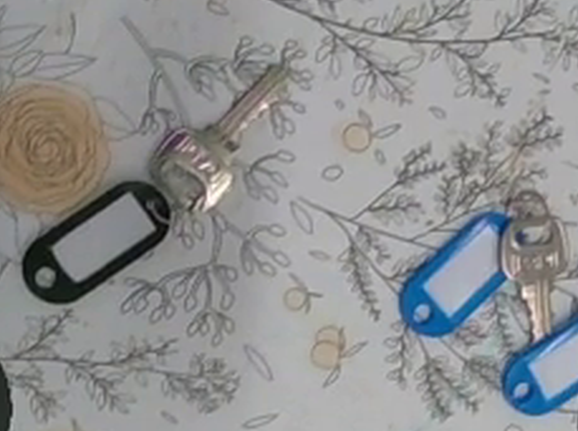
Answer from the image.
The small dark oval clip wider than 4 cm? Answer yes or no. No
left or right: which way should the small dark oval clip move to be centred horizontally in the shot? Right
